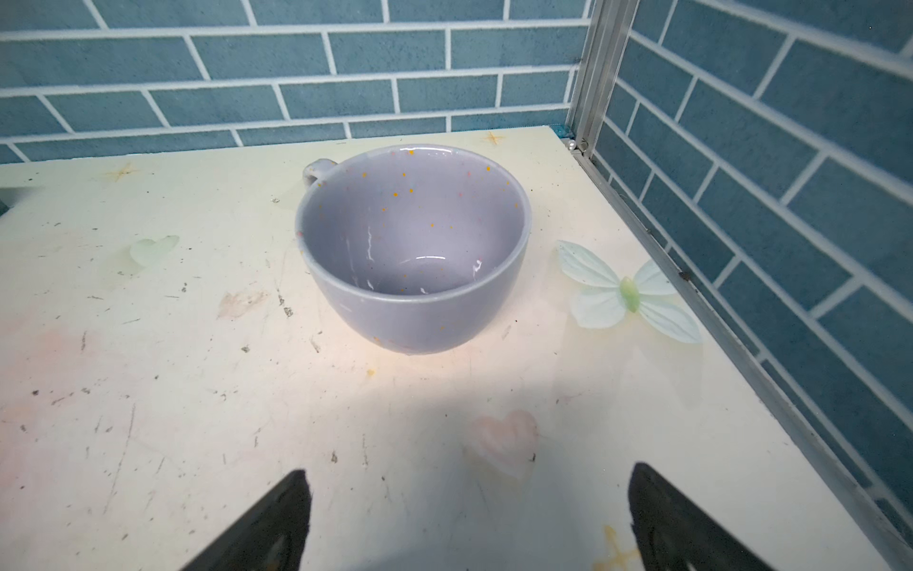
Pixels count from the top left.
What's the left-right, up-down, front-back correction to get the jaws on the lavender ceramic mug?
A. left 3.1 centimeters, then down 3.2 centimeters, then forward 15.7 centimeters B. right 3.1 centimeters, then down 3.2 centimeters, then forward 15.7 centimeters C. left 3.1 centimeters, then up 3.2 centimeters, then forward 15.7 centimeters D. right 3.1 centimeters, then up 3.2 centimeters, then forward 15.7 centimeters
C.
